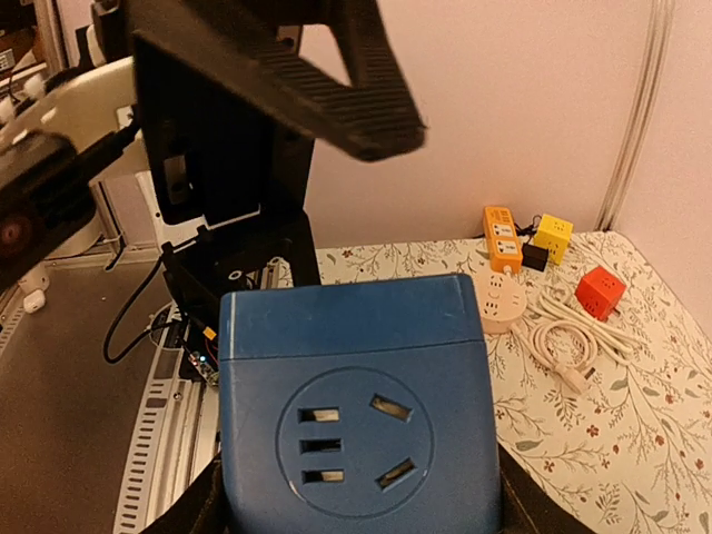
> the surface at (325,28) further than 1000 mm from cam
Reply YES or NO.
NO
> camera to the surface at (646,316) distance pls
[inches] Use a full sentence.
The z-distance from the camera to the surface at (646,316) is 19.7 in.
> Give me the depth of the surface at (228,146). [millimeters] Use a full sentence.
In camera coordinates, the surface at (228,146) has a depth of 131 mm.
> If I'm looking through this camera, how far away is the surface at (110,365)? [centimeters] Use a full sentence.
The depth of the surface at (110,365) is 44.6 cm.
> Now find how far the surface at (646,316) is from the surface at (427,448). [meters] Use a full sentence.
The straight-line distance between the surface at (427,448) and the surface at (646,316) is 0.638 m.
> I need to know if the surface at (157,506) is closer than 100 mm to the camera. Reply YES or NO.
NO
